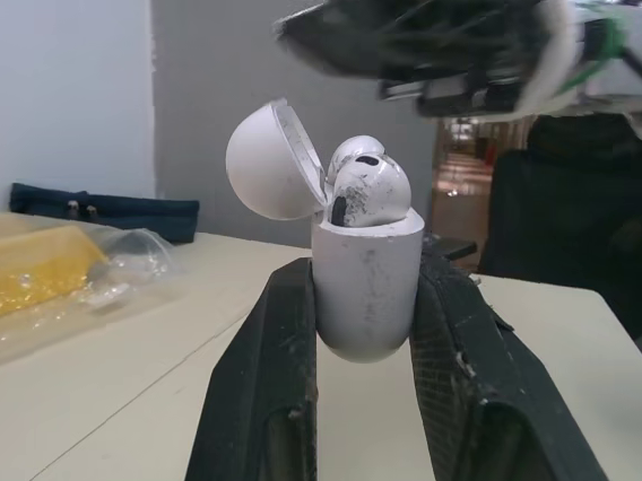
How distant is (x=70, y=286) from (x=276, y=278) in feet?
1.480

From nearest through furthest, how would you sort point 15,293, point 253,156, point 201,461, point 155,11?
point 201,461 → point 253,156 → point 15,293 → point 155,11

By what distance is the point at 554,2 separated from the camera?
16.8 centimetres

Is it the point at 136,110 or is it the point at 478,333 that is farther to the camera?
the point at 136,110

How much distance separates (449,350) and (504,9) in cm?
14.2

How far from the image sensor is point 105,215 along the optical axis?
1.998ft

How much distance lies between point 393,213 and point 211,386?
1.58 inches

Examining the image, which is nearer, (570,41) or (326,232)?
(326,232)

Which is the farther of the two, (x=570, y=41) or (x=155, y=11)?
(x=155, y=11)

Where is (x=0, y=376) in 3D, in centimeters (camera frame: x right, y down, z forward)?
(-25.3, 10.8, 35.0)

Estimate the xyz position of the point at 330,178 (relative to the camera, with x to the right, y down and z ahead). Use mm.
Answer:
(2, -11, 79)

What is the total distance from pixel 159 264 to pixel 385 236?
46.7 centimetres

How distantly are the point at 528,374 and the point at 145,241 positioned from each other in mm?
510

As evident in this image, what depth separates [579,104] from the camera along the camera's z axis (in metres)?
0.228

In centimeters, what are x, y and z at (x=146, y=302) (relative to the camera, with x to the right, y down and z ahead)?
(-19.7, 7.0, 50.4)

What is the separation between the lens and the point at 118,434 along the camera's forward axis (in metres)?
0.291

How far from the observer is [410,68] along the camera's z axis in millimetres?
156

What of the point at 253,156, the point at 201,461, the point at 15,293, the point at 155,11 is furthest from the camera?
the point at 155,11

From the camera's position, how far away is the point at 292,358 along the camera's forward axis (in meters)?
0.064

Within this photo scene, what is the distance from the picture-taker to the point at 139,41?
84.8 centimetres

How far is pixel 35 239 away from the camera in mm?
451

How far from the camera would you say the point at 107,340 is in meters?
0.416

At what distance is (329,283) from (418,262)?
0.017 m
